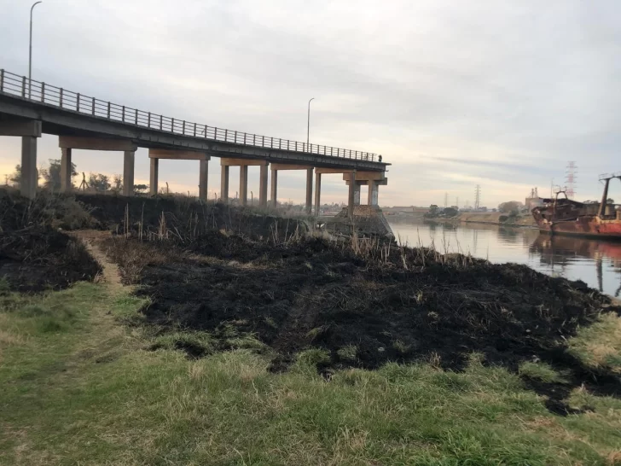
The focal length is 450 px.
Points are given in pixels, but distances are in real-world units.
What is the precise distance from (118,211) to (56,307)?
26295mm

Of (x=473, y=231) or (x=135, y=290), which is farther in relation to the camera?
(x=473, y=231)

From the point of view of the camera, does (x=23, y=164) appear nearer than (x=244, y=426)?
No

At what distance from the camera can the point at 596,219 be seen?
61.1 meters

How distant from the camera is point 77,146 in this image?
38312 mm

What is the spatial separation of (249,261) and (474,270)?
28.6 ft

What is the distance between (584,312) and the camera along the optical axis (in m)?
11.8

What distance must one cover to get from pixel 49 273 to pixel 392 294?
9444 mm

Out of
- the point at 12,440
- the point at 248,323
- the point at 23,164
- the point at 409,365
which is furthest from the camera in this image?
the point at 23,164

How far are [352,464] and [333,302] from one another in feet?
23.7

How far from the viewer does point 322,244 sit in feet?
69.4

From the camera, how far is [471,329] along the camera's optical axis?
31.3 feet

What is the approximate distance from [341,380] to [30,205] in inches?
804

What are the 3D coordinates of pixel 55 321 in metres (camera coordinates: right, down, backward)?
(-4.80, 1.66, -8.45)

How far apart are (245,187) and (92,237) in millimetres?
36090

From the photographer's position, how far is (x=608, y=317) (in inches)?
452

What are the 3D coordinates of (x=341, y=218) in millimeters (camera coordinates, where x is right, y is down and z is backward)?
(4404, -2112, -63625)

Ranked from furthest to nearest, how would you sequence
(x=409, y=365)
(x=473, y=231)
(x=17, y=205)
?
1. (x=473, y=231)
2. (x=17, y=205)
3. (x=409, y=365)

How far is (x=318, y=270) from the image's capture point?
16391 mm

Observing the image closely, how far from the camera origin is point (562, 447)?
440 cm

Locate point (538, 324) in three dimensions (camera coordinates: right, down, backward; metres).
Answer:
(5.24, 2.10, -10.32)

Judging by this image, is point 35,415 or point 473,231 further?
point 473,231

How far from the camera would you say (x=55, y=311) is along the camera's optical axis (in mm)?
9117
